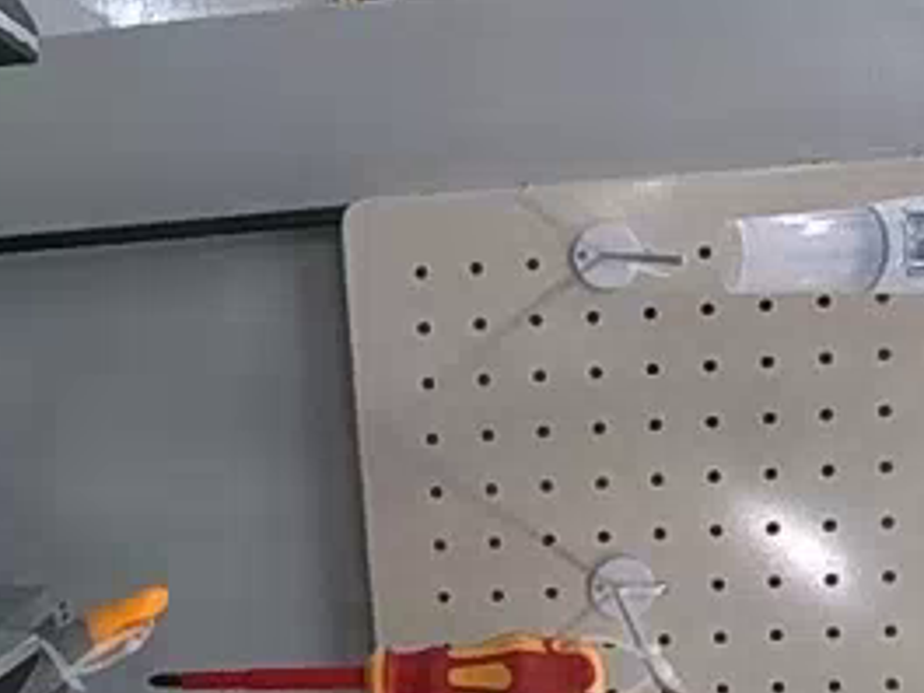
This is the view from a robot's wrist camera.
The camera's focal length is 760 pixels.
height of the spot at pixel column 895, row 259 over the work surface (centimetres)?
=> approximately 13.2 cm
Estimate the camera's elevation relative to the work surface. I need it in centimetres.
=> approximately 42.5 cm
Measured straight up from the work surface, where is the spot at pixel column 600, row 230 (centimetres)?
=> approximately 3.1 cm
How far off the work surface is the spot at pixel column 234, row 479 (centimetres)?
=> approximately 0.0 cm
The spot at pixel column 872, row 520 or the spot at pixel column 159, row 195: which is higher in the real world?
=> the spot at pixel column 872, row 520
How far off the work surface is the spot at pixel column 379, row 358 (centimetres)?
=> approximately 2.9 cm
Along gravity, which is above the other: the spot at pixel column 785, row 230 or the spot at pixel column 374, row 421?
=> the spot at pixel column 785, row 230
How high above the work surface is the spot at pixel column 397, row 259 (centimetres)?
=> approximately 2.8 cm
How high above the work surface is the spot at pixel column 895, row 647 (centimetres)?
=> approximately 3.1 cm
